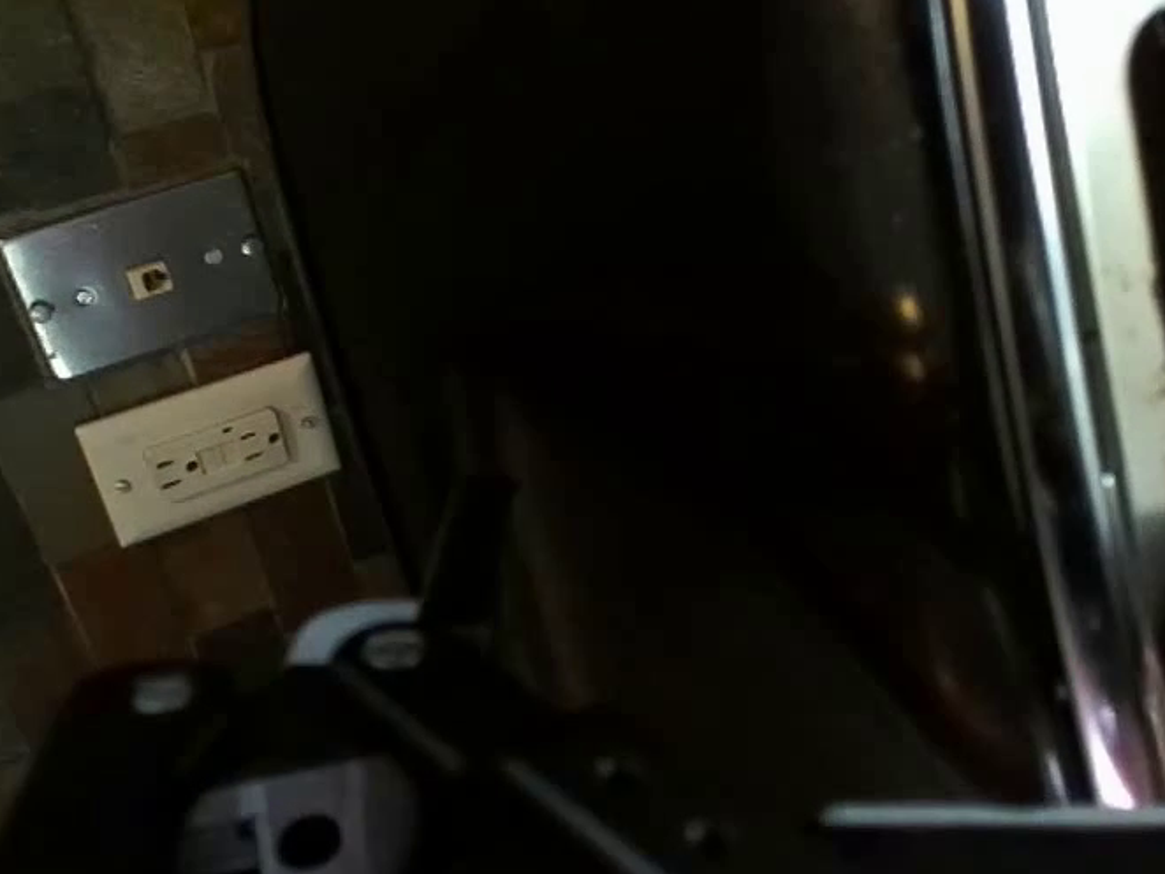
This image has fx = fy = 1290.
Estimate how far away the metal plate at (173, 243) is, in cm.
59.2
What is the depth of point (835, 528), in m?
0.156
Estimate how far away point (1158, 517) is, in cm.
14.1
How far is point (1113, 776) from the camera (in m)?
0.143
